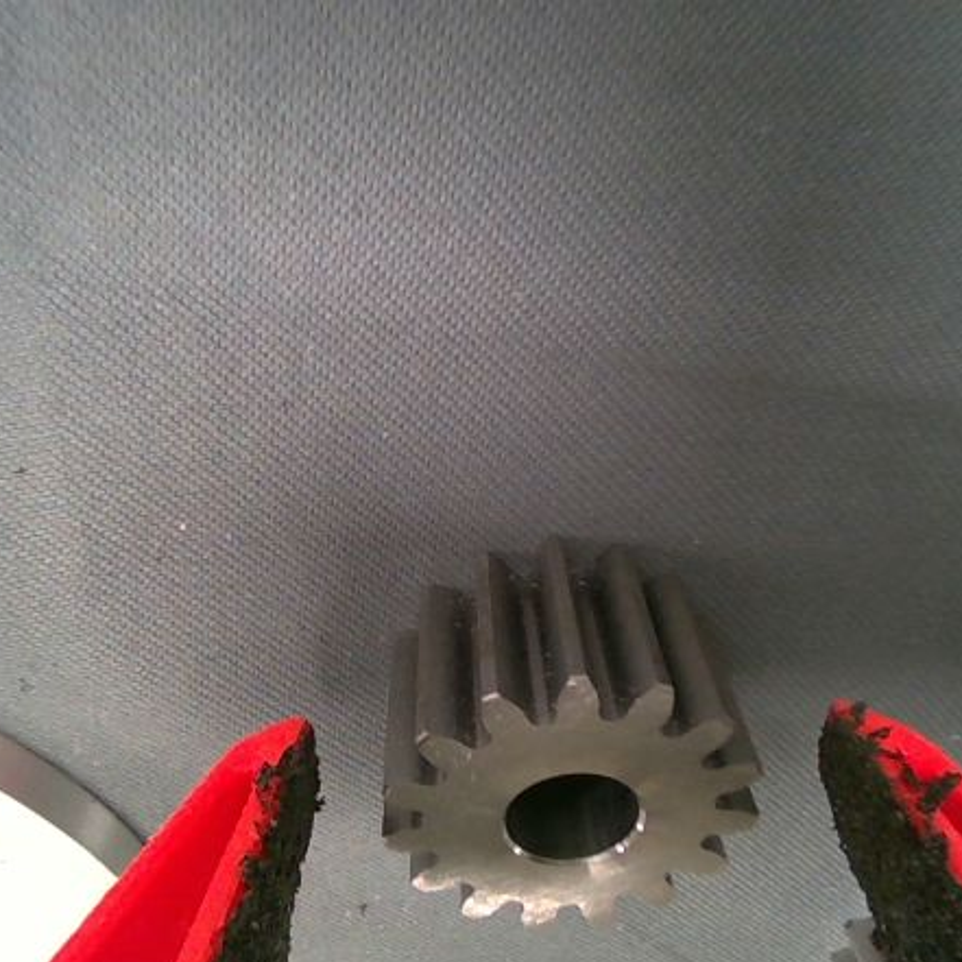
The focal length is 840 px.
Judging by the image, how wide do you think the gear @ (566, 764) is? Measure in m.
It's about 0.038 m across.
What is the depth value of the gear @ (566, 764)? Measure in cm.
The gear @ (566, 764) sits about 8.3 cm away.
